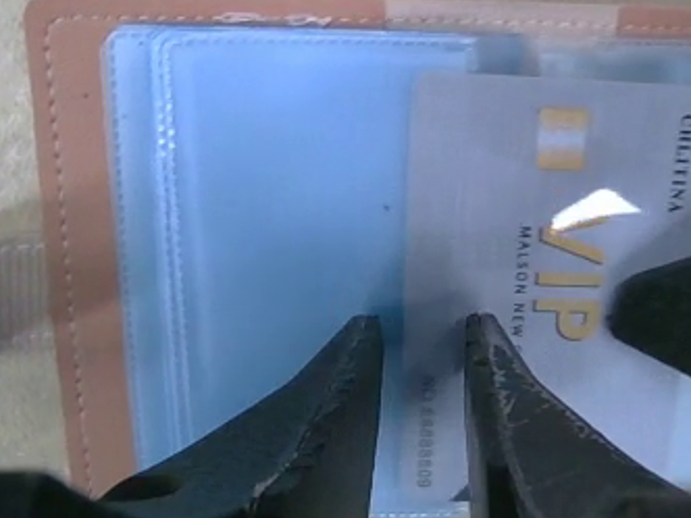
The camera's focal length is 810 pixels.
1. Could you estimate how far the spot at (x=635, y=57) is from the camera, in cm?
14.7
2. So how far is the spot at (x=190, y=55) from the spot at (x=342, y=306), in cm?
5.2
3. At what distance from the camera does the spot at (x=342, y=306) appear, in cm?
15.3
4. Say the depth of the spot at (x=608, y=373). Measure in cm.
15.5
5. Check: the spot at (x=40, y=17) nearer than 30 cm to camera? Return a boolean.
True
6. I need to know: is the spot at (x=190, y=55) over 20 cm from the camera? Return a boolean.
False
